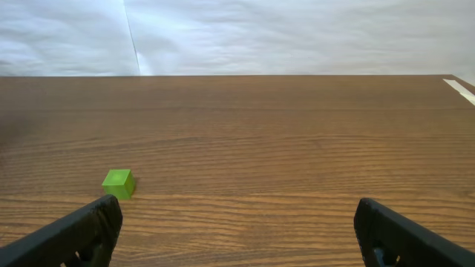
Question: Figure out the distance from the fingertips to the small green plastic cube.
1: 1126mm
2: 518mm
3: 238mm
Answer: 3

